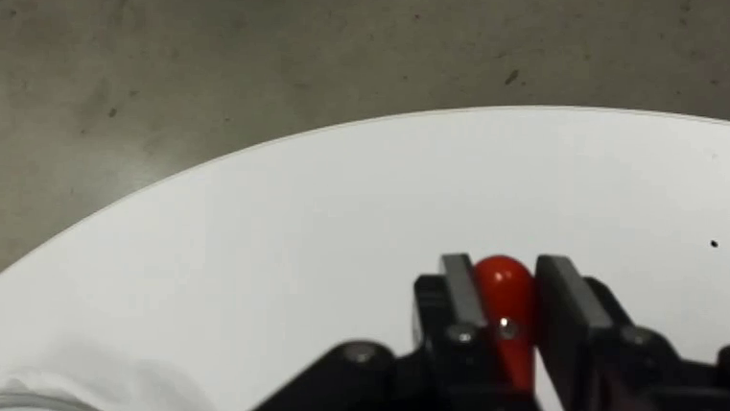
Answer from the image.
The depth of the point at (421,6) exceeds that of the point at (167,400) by 87.7 cm.
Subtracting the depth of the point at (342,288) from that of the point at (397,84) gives 86.7 cm.
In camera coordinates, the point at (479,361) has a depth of 11.8 cm.
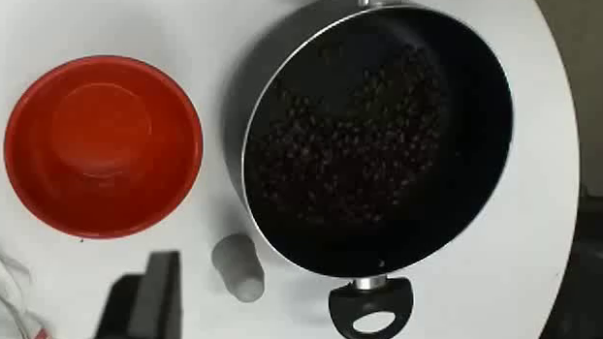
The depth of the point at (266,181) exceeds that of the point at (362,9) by 13.7 cm.
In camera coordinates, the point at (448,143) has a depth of 70.9 cm.
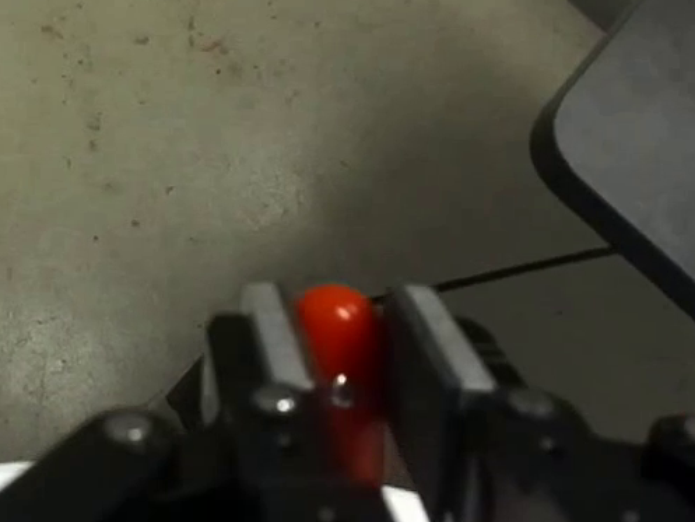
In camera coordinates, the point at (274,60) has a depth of 129.7 cm.
